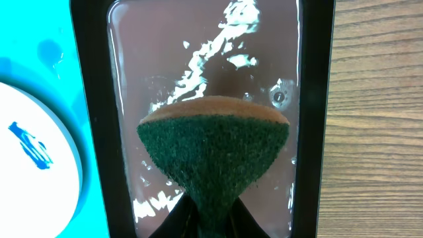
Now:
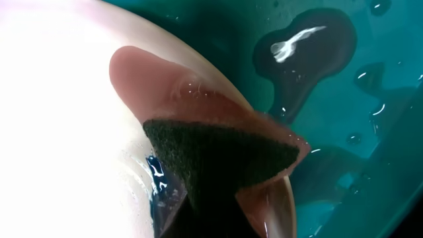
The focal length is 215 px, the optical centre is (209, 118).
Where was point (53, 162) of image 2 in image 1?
out of view
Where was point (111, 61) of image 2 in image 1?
out of view
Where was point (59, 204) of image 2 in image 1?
out of view
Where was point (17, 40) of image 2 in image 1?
out of view
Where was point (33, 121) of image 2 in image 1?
out of view
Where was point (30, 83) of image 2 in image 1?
out of view
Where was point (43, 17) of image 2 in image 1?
out of view
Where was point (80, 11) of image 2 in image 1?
out of view
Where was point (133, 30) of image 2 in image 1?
out of view
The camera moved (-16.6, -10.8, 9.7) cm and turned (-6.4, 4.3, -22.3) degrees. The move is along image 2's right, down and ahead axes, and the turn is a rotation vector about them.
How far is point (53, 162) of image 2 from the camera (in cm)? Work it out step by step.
Same point in image 1: out of view, so can't triangulate
Depth by eye ~ 10.0 cm
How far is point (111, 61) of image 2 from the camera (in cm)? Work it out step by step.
Same point in image 1: out of view, so can't triangulate
Depth by eye ~ 8.7 cm
